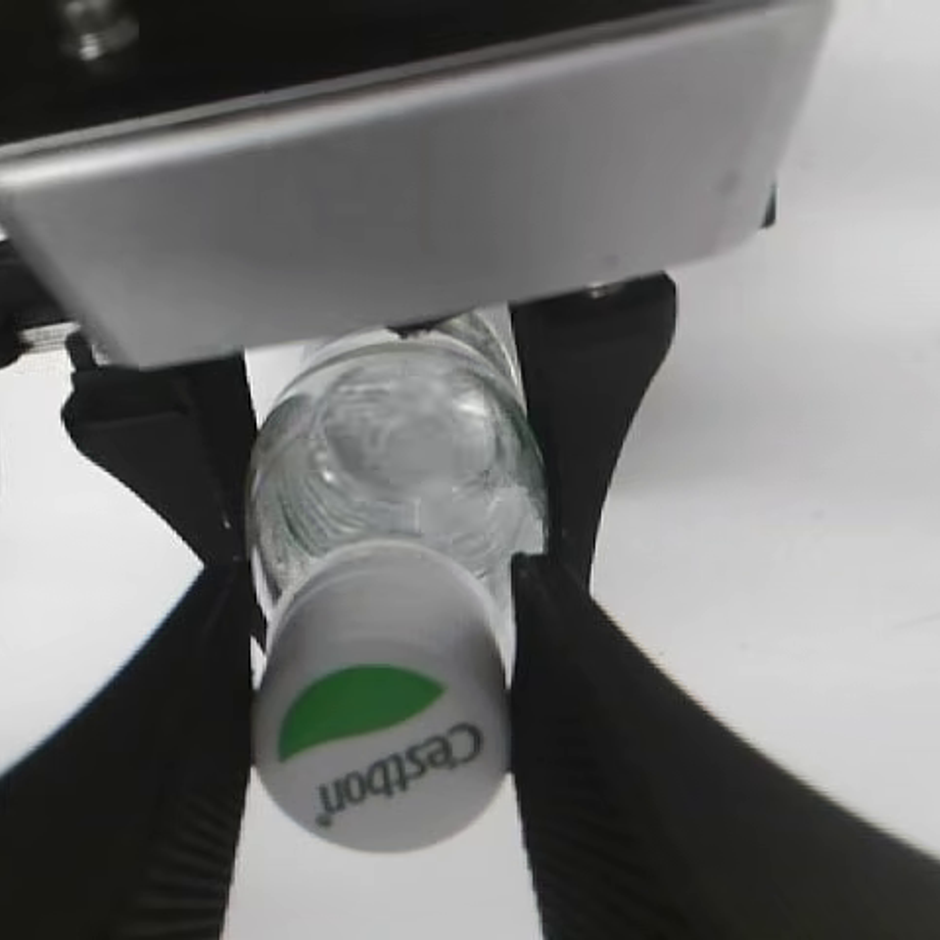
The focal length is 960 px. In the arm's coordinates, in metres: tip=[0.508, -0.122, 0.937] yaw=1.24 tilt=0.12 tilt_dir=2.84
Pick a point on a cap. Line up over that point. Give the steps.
Cap: pixel (378, 745)
Spot straight below the gripper: (384, 635)
Error right in the picture ≈ -0.001 m
Error up in the picture ≈ -0.003 m
Picture right, in the arm's axes = (cos(yaw), sin(yaw)) = (cos(1.24), sin(1.24)) = (0.325, 0.946)
Picture up, in the arm's axes = (-sin(yaw), cos(yaw)) = (-0.946, 0.325)
Move = error right × picture right + error up × picture up = -0.001 × (0.325, 0.946) + (-0.003) × (-0.946, 0.325) = (0.003, -0.002) m
Goal = tip + move = (0.508, -0.122) + (0.003, -0.002) = (0.511, -0.124) m
Length of the move = √(0.003² + (-0.002)²) = 0.004 m
Lined up before the move (within 0.02 m)? 0.004 < 0.02, so yes
